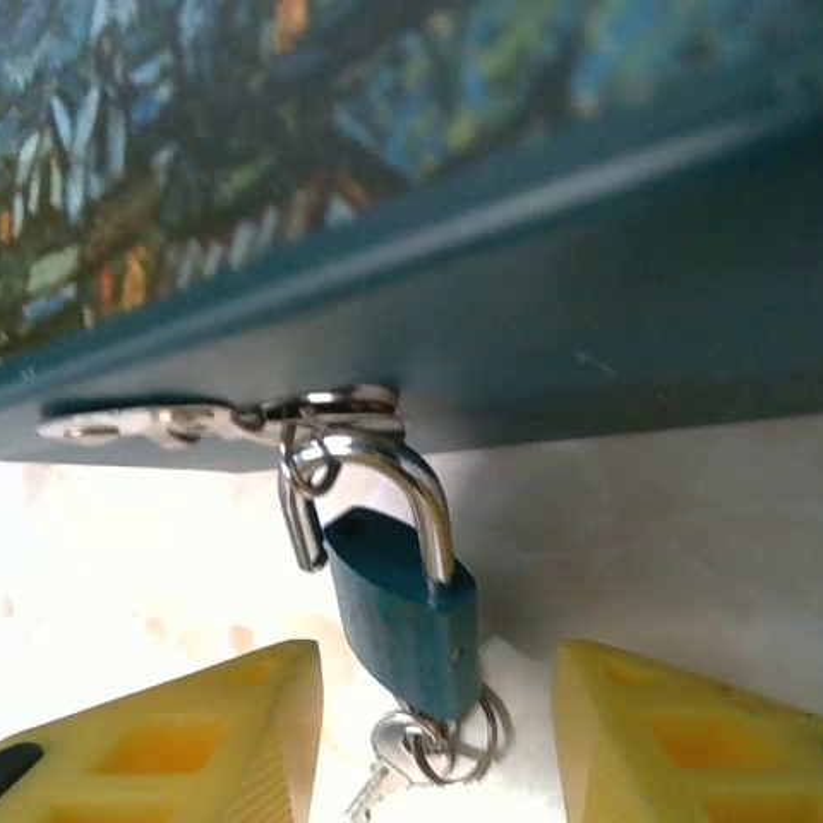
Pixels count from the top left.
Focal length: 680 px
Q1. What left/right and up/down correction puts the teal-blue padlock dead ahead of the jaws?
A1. Left 0.004m, up 0.014m

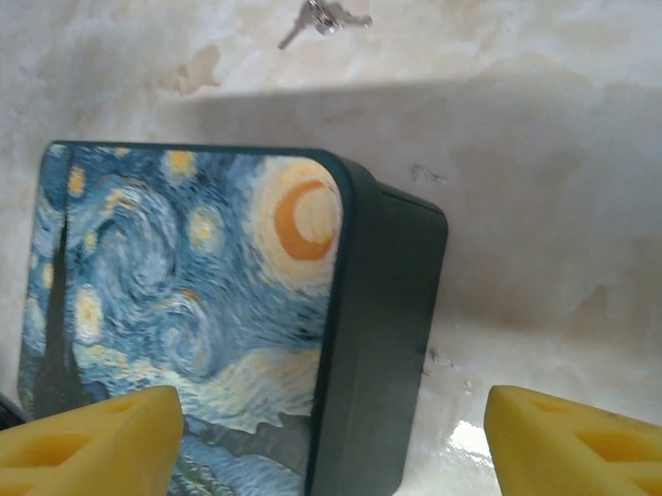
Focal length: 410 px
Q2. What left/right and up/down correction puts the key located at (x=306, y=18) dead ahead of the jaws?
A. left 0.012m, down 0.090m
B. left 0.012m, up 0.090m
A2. B

